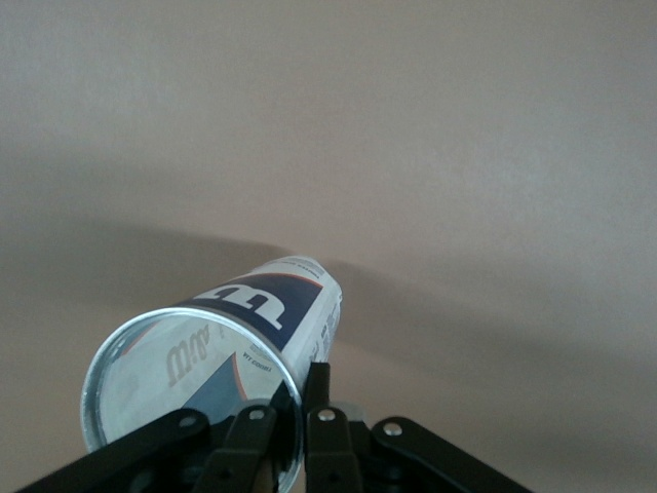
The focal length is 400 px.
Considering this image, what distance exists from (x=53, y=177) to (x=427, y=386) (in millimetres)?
403

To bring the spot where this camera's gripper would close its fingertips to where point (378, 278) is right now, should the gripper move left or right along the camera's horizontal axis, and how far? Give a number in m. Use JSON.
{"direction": "right", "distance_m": 0.055}

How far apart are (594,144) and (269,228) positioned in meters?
0.313

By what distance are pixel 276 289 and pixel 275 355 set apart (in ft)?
0.190

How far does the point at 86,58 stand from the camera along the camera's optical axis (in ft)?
1.087

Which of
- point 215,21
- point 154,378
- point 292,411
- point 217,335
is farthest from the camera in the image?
point 215,21

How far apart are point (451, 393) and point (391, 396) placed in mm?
62

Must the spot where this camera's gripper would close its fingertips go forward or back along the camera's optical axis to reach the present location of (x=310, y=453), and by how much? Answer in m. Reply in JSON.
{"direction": "back", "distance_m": 0.071}

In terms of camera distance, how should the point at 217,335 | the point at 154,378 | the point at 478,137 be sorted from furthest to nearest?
the point at 478,137
the point at 217,335
the point at 154,378

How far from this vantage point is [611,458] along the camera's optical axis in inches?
17.07

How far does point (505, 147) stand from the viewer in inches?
14.34

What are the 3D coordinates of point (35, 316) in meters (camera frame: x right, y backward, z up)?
(-0.279, -0.371, -0.062)

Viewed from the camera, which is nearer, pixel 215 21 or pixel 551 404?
pixel 215 21

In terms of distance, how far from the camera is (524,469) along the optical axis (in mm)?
431

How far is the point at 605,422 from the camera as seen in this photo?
0.425 metres

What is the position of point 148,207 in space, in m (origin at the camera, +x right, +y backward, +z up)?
(-0.165, -0.357, 0.039)

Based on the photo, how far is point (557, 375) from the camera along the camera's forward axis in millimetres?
411

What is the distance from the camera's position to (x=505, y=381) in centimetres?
40.9

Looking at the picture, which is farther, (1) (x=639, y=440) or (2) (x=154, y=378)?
(1) (x=639, y=440)

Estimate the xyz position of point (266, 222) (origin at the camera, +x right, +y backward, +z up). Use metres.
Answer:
(-0.060, -0.365, 0.026)

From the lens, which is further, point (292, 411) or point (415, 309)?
point (415, 309)

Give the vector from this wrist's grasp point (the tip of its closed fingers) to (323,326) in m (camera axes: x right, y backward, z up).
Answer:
(0.006, -0.040, 0.024)

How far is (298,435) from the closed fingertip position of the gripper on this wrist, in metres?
0.033

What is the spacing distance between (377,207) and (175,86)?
8.09 inches

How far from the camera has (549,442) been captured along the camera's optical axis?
0.426 meters

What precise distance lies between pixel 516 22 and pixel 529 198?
0.155 meters

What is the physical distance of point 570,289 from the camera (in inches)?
15.50
